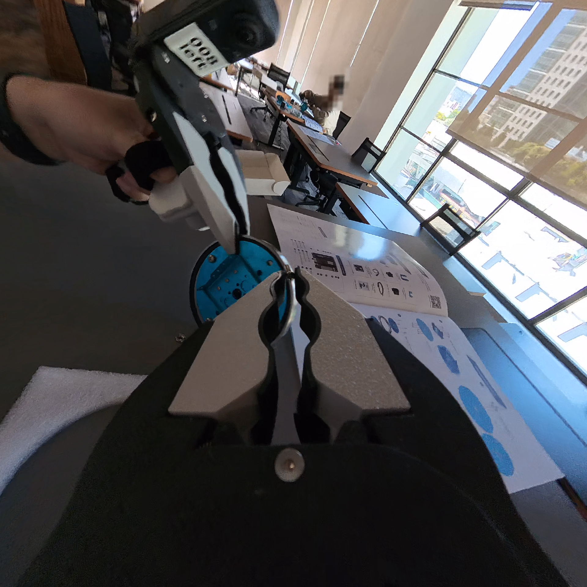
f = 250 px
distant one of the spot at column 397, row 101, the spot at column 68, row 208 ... The spot at column 397, row 101.
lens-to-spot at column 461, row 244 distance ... 1.9 m.
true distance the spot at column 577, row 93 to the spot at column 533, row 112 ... 0.3 m.
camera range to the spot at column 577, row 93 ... 2.4 m.
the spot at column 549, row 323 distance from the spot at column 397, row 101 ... 3.9 m.
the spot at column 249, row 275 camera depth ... 0.2 m.
